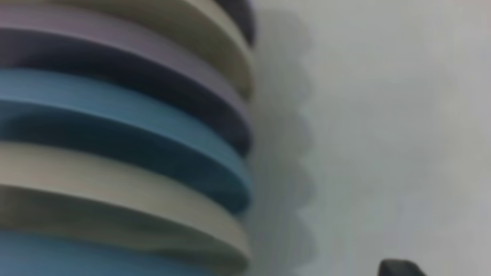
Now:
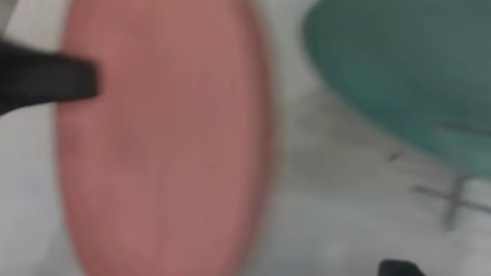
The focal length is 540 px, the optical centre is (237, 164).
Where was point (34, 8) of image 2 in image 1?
out of view
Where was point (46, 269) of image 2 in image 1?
out of view
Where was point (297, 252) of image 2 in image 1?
out of view
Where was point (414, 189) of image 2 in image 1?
out of view
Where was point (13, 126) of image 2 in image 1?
out of view
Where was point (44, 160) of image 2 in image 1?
out of view
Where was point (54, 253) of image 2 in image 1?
out of view
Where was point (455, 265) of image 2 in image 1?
out of view
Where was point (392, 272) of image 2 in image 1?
on the gripper
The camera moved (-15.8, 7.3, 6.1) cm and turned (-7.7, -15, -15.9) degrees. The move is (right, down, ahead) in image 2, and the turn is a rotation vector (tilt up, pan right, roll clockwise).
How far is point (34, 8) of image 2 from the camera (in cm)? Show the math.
Same point in image 1: out of view, so can't triangulate
Depth by eye ≈ 80.7 cm
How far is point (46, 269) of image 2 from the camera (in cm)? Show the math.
Same point in image 1: out of view, so can't triangulate
Depth by eye ≈ 58.7 cm
